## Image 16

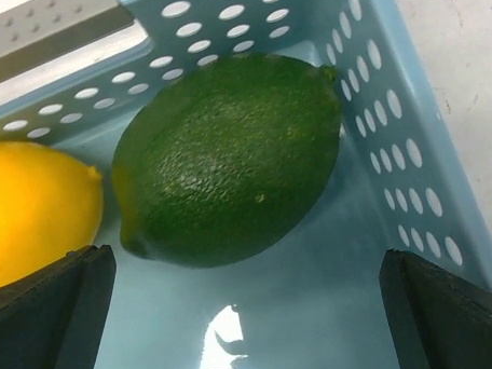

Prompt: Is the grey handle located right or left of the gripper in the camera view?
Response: Left.

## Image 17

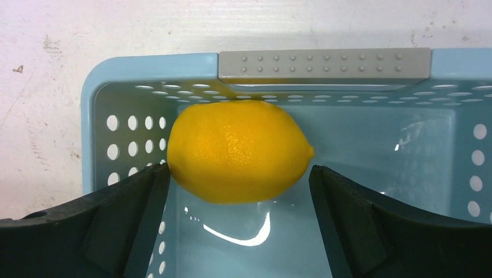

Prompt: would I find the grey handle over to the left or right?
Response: Right.

